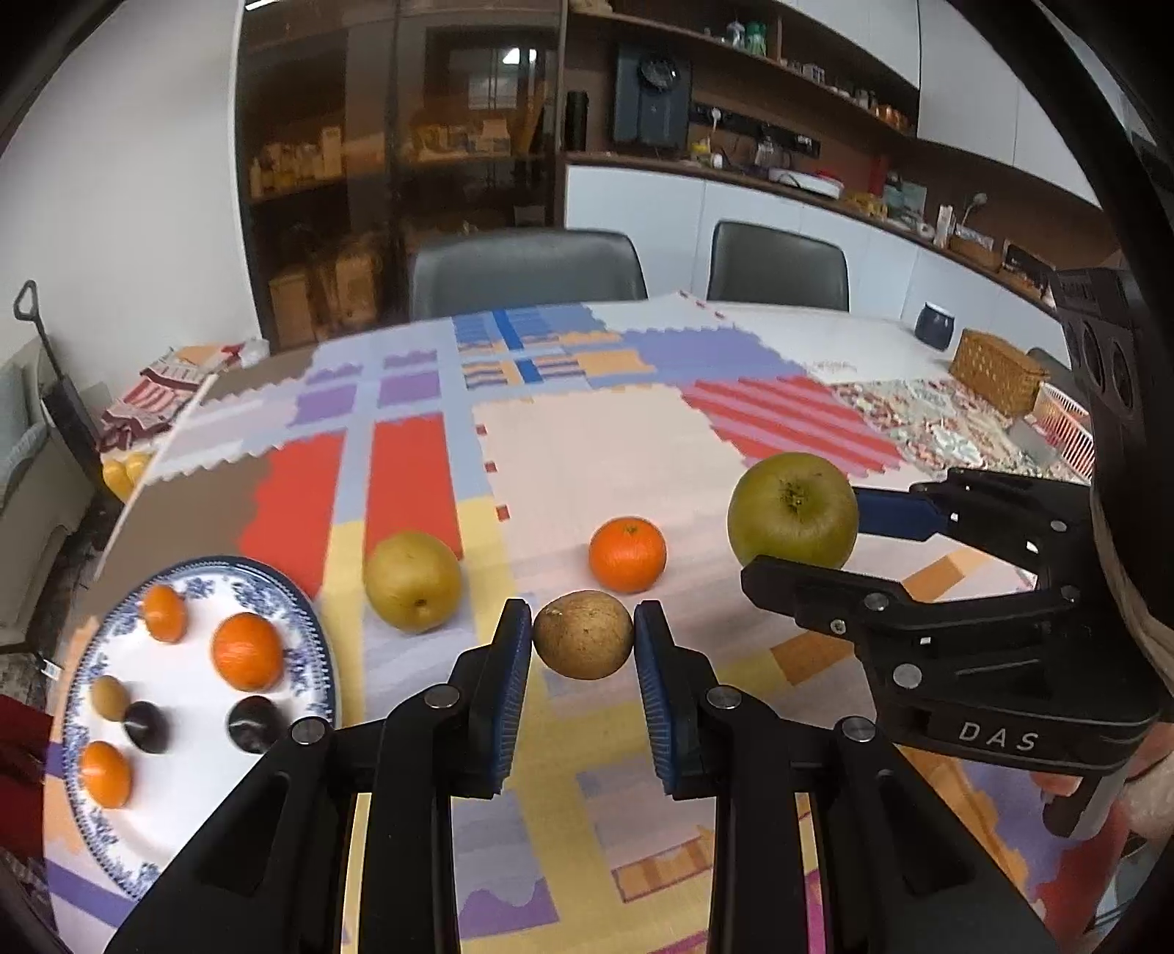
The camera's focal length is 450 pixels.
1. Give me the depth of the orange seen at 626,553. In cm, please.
~22.3 cm
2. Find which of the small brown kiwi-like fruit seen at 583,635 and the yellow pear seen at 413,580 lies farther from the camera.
the yellow pear
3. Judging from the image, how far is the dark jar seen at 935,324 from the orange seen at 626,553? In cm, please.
~96.2 cm
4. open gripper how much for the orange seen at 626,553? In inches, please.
~1.6 in
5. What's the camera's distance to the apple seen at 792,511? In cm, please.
~13.8 cm
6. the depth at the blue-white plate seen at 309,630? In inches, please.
~7.5 in
